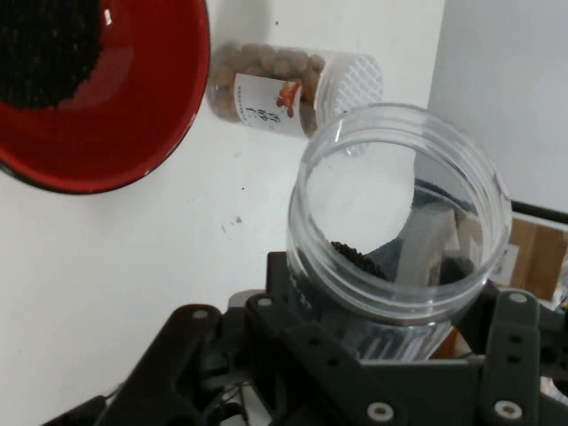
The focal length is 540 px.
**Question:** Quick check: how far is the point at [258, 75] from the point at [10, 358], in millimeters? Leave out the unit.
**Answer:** 248

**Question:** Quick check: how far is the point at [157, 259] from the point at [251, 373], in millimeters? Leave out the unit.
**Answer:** 295

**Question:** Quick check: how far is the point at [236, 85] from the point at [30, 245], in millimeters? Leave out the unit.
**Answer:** 177

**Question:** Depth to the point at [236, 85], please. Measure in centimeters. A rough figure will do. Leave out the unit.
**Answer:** 39

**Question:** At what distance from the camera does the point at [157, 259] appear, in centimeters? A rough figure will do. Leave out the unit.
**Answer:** 42

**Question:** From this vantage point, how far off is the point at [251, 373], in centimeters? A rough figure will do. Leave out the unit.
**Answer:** 14

